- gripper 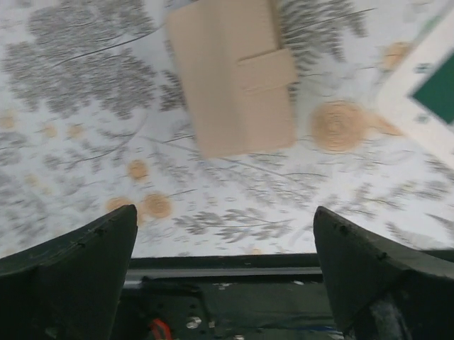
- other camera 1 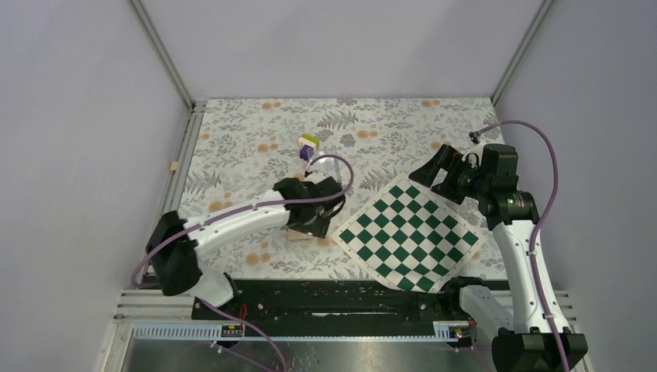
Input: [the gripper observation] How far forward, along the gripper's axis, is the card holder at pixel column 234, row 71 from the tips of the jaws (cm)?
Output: 9.9 centimeters
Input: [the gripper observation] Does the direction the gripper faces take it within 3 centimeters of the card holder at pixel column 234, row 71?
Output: yes
